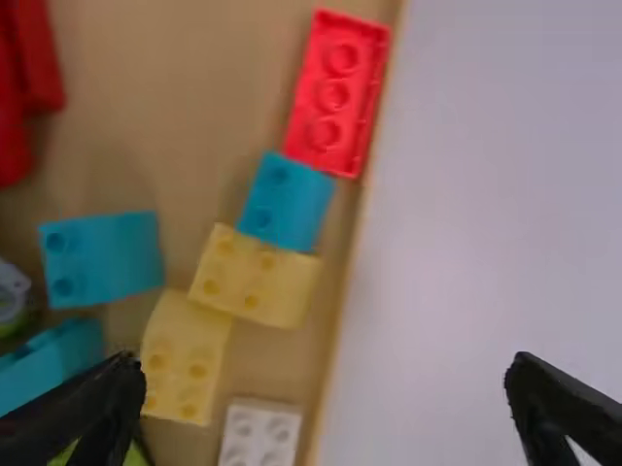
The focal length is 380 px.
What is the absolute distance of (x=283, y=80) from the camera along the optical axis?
0.553 feet

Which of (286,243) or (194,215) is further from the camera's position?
(194,215)

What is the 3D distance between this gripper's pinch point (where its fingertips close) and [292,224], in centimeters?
6.6

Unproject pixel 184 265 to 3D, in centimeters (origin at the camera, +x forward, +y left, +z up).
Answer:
(17.0, 6.1, -1.3)

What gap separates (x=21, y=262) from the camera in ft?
0.543

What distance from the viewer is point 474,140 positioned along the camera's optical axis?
0.577ft

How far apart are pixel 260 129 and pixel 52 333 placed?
117mm

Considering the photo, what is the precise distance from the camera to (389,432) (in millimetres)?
181

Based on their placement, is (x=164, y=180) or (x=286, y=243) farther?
(x=164, y=180)

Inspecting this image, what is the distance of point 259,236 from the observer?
0.474ft

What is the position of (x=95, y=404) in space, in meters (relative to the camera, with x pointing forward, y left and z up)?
(0.076, 0.046, -0.034)

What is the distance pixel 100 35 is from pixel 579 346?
0.264 m

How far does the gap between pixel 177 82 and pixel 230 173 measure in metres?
0.046

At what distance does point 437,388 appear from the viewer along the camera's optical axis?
182 mm

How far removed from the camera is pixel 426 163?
0.574ft

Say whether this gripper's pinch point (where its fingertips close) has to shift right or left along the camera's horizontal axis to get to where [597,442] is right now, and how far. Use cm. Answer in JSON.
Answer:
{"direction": "right", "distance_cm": 4.7}

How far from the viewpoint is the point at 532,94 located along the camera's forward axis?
6.94 inches

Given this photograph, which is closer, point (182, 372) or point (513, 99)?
point (182, 372)

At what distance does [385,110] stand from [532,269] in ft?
0.339

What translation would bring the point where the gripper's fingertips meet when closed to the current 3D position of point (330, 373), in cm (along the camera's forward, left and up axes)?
(8.2, -0.5, -2.9)

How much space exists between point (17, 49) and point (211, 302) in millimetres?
117

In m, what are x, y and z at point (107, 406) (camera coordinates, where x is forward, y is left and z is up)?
(0.080, 0.045, -0.036)

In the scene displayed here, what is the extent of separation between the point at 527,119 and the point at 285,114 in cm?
11.3

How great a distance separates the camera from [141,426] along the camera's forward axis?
0.567 feet

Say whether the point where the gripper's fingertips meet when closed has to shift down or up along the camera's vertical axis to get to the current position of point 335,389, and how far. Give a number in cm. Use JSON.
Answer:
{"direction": "down", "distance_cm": 3.8}
